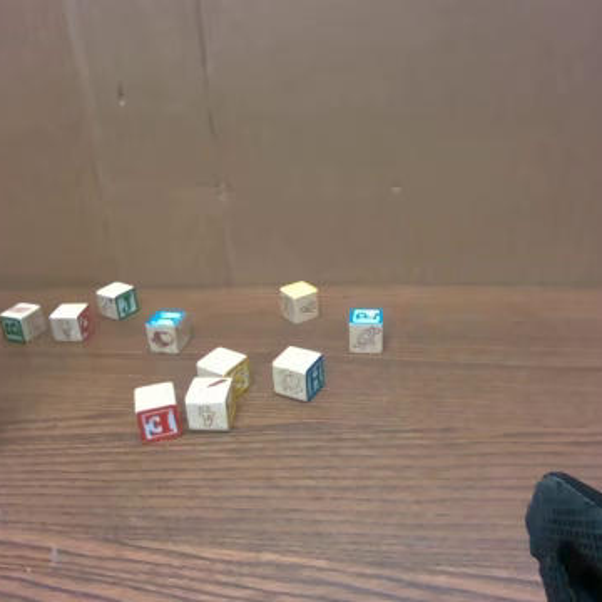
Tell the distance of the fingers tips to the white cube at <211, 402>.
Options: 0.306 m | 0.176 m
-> 0.306 m
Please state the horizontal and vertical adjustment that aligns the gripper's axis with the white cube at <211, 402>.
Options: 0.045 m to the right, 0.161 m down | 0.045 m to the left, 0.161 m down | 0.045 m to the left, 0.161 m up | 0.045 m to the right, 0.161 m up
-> 0.045 m to the left, 0.161 m down
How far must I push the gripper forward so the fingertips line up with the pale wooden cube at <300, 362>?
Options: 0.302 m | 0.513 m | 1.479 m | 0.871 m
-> 0.302 m
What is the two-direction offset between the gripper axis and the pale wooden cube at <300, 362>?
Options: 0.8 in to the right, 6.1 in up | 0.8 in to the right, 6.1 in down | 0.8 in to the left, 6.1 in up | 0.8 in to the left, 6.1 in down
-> 0.8 in to the right, 6.1 in down
